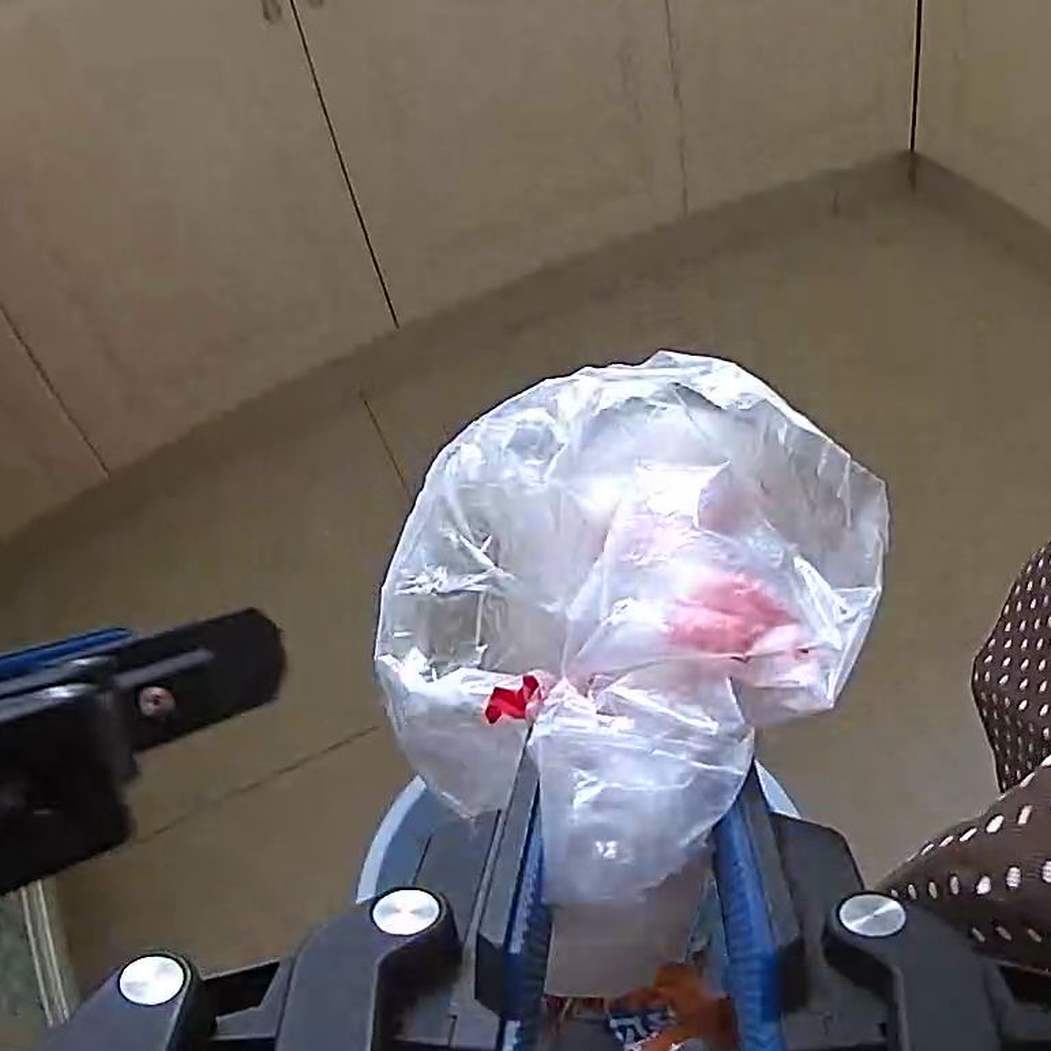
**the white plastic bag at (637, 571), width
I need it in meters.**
0.084 m

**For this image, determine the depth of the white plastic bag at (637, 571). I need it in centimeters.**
12.0 cm

